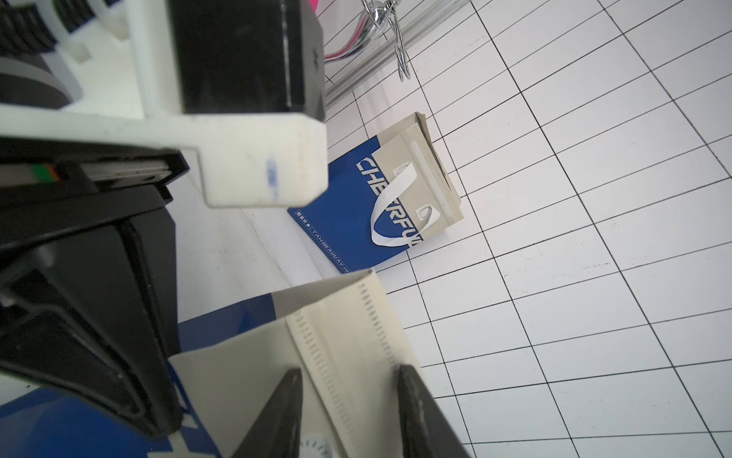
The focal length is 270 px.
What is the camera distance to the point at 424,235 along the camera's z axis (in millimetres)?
524

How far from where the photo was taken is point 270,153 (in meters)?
0.061

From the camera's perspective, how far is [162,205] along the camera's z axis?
112mm

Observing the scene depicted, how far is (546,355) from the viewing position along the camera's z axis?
1.620ft

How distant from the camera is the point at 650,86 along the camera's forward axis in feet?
1.563

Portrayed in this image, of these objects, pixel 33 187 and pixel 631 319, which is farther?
pixel 631 319

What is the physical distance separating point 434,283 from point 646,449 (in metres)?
0.373

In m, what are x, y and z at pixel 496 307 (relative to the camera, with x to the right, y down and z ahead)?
(0.250, 0.142, 0.535)

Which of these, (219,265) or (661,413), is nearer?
(219,265)

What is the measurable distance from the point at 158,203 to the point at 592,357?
0.621 m

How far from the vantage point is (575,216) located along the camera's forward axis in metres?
0.499

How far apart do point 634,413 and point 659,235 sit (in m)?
0.259

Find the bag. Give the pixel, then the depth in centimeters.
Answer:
(241, 376), 9.4 centimeters

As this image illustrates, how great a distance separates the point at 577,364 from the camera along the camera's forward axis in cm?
47.5

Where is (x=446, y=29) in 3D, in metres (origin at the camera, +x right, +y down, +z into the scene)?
(0.187, -0.442, 0.648)

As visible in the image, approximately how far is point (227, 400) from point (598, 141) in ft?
2.105

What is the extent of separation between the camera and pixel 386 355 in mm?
98

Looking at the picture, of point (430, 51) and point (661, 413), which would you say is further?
point (430, 51)
